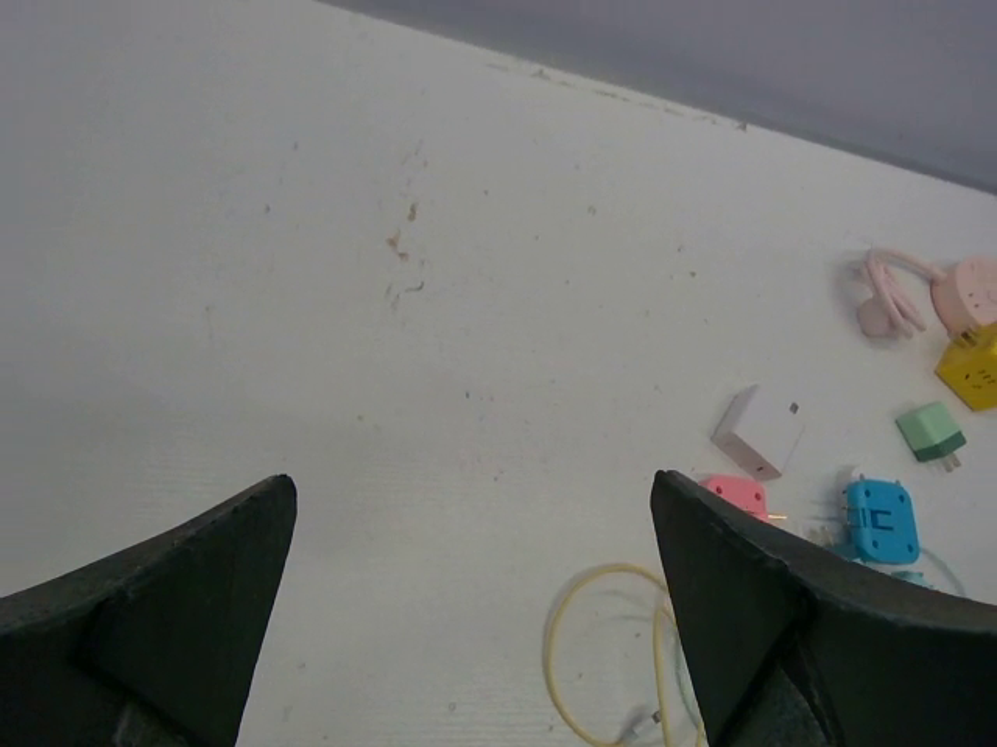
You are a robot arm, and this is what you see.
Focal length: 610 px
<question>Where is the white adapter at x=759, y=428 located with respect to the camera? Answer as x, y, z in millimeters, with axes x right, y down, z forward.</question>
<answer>(198, 40, 477)</answer>
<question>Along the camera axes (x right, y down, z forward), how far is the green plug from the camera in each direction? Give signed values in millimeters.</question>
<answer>(380, 51, 538)</answer>
